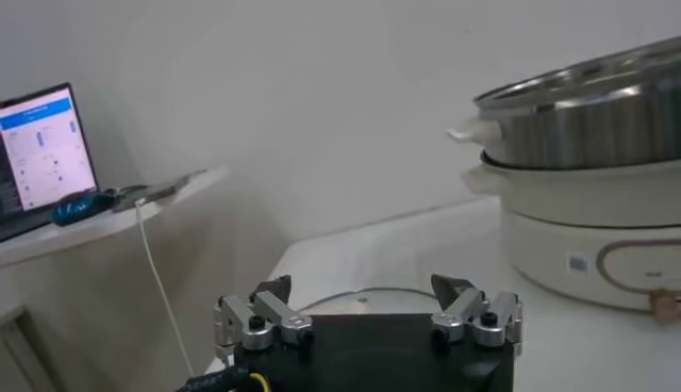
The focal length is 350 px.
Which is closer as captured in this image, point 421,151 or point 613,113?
point 613,113

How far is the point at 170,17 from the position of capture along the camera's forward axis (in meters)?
0.696

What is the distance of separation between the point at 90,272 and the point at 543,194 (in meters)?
1.072

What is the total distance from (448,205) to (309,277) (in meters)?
0.334

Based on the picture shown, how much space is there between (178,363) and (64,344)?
35.4 cm

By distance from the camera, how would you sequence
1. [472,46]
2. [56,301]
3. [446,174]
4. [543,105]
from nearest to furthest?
1. [543,105]
2. [472,46]
3. [446,174]
4. [56,301]

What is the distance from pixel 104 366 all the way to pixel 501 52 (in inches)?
51.67

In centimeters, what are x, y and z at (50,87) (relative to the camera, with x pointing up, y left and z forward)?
(22.8, 60.1, 70.9)

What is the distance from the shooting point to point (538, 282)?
390 millimetres

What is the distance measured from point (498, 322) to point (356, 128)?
0.597 meters

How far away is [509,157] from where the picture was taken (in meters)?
0.366

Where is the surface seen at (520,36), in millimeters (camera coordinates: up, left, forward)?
(295, -322, 631)

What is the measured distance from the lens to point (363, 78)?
0.686 m

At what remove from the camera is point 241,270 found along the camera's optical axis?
842mm

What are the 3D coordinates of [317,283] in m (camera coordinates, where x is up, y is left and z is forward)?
(-0.136, 0.042, 0.565)

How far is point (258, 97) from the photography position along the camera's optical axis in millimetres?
720

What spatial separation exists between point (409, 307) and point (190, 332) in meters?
0.718

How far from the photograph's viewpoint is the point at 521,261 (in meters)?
0.405

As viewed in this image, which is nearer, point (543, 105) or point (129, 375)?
point (543, 105)

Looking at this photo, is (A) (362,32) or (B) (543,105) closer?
(B) (543,105)

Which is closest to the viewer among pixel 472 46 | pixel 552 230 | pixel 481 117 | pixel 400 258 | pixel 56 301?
pixel 552 230

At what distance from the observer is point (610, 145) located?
0.281 metres

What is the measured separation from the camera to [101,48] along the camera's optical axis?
2.397 ft
